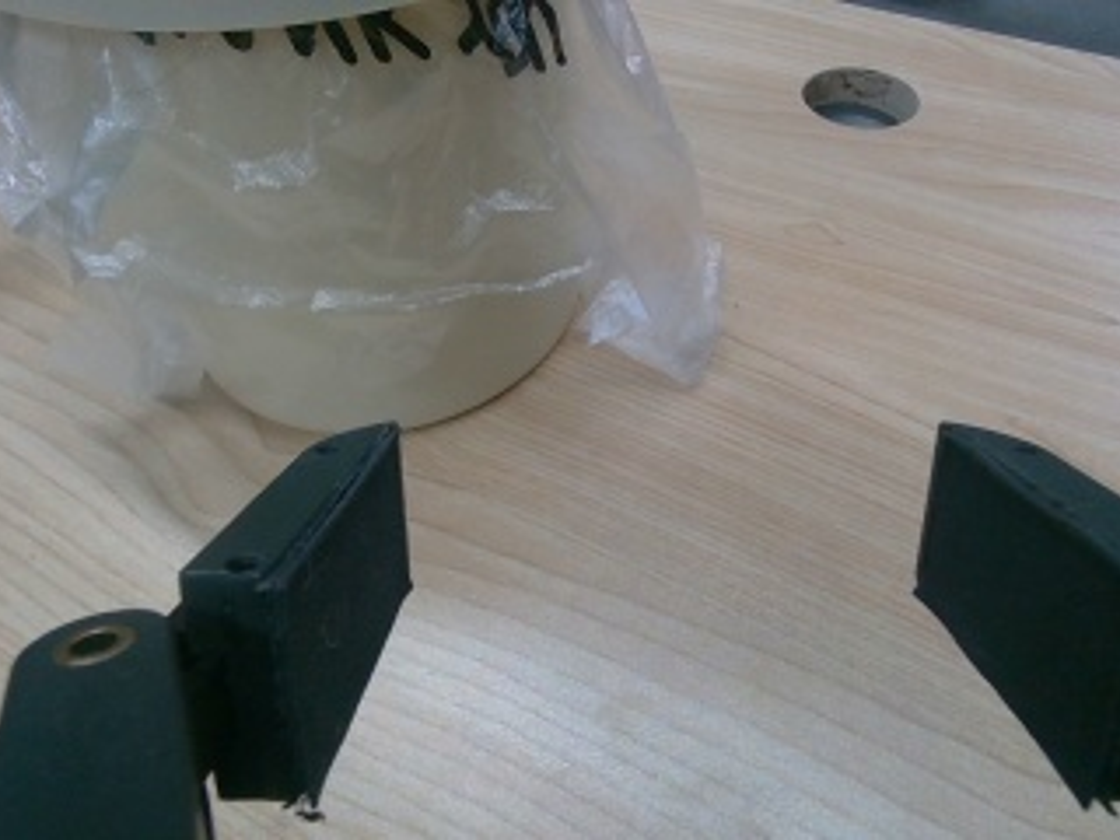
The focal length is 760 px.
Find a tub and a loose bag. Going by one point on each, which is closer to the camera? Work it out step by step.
Tub: at (386, 330), depth ≈ 17.1 cm
Loose bag: at (656, 264), depth ≈ 21.0 cm
Comparison: 17.1 < 21.0
Closer: tub
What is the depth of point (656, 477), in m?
0.211
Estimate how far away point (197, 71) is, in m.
0.127
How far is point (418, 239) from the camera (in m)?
0.160
